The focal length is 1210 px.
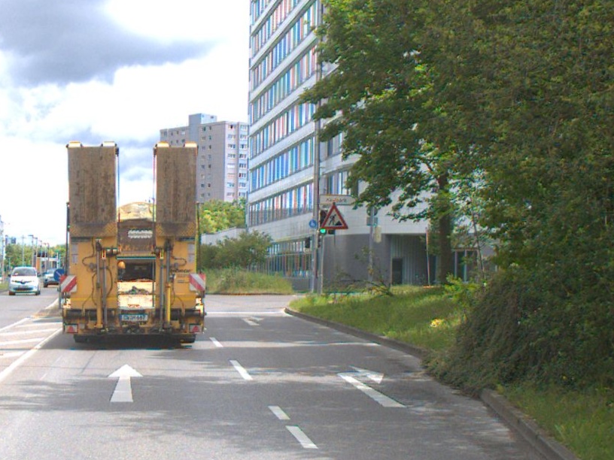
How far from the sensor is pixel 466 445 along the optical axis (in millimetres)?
10685

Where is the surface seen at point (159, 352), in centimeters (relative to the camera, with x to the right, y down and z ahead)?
(-237, 187, 1936)

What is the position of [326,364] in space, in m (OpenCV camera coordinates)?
(0.29, 1.88, 17.76)

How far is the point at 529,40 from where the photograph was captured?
11.8 metres

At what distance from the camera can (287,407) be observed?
1275 cm

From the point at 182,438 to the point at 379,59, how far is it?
17.3m

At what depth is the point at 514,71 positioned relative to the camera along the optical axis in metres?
11.4

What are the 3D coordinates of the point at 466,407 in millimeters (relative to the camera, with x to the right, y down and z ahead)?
(1700, 1819, 13258)

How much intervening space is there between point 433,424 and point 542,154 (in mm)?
2786

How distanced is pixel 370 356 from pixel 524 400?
658 cm

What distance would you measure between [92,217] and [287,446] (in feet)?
36.9

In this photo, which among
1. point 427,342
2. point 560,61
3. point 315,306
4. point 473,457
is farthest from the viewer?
point 315,306

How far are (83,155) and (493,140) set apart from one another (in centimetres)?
870

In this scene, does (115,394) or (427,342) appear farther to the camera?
(427,342)

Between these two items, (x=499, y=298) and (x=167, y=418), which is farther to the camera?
(x=499, y=298)

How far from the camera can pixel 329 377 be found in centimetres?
1600

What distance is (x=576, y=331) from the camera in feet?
44.1

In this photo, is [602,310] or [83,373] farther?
[83,373]

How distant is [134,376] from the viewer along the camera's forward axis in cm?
1543

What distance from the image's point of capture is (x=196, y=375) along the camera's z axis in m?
16.0

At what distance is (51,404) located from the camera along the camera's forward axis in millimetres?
12546

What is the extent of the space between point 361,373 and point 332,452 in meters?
6.62

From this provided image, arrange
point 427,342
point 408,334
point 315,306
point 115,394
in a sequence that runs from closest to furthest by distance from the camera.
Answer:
1. point 115,394
2. point 427,342
3. point 408,334
4. point 315,306
